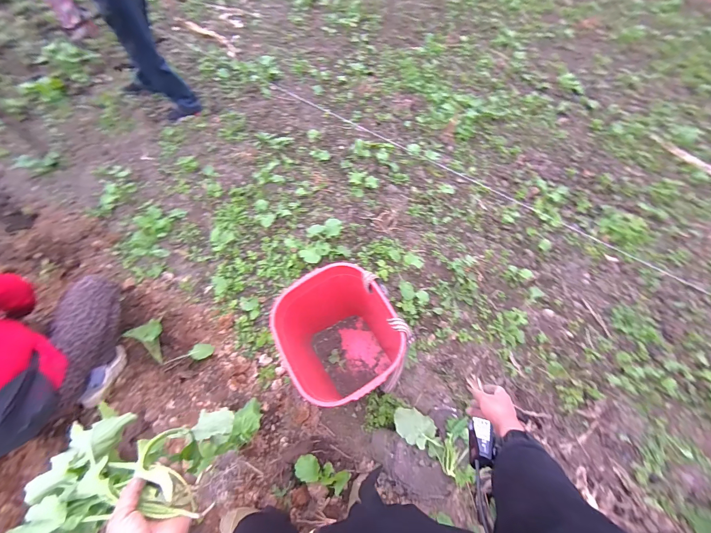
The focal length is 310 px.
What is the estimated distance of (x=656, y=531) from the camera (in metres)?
1.11

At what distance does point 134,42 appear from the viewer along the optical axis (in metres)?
1.67

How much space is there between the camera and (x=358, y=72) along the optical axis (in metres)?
2.43

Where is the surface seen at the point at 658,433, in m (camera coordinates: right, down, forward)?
(1.251, 0.692, 1.293)

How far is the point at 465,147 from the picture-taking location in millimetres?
2076

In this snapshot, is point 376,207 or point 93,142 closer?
point 376,207

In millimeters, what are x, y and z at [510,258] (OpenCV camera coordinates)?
(816, -43, 1643)

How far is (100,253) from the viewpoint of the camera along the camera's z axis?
1601 millimetres

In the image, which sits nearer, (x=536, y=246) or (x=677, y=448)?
(x=677, y=448)

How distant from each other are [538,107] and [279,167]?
1967 millimetres

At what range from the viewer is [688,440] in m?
1.29

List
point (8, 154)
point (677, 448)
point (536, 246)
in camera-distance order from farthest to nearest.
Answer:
point (8, 154) → point (536, 246) → point (677, 448)

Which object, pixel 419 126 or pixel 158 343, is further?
pixel 419 126

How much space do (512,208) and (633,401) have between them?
1.07 metres

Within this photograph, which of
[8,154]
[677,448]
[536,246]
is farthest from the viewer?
[8,154]

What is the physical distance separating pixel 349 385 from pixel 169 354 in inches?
31.55

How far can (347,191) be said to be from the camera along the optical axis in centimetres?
183.5

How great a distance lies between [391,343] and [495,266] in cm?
70.5

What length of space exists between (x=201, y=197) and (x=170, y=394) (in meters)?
1.07

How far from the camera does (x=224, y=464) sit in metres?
0.43

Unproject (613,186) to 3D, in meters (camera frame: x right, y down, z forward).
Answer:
(1.616, -0.499, 1.958)

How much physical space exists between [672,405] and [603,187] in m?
1.27

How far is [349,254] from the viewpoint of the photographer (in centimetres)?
161.9
